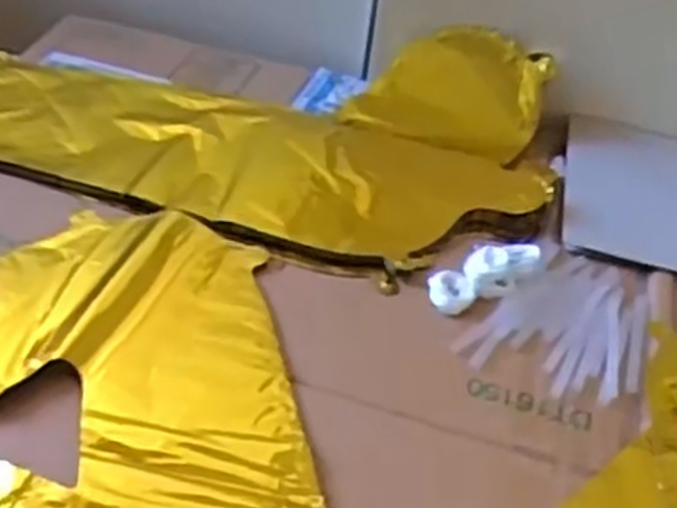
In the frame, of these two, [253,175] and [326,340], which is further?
[253,175]

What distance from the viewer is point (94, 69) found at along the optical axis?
2.337 feet

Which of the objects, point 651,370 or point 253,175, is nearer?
point 651,370

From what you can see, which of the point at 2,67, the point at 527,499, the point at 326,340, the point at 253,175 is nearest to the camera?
the point at 527,499

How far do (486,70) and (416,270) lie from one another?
0.689 ft

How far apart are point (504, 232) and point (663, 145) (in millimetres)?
189

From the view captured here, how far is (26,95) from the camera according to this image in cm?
66.2

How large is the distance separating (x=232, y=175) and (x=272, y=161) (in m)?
0.031

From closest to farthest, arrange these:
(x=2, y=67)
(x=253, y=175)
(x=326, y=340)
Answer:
(x=326, y=340) → (x=253, y=175) → (x=2, y=67)

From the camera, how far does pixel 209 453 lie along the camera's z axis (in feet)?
1.414

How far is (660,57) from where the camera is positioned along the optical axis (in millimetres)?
759

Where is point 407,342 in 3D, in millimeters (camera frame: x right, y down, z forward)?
(37, 47, 510)

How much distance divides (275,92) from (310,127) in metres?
0.087

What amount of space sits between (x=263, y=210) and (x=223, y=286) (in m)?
0.072

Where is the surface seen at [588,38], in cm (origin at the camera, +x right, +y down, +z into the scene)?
(19.9, -17.2, 76.7)

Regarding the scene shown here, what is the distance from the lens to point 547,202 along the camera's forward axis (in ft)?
2.029

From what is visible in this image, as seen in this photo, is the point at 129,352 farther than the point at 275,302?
No

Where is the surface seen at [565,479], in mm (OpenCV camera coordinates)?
(106, 106, 451)

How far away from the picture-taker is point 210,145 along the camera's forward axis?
630mm

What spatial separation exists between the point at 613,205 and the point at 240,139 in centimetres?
26.3

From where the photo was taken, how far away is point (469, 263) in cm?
55.7

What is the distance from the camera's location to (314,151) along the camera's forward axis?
24.95 inches

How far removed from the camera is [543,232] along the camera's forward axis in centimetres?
60.3
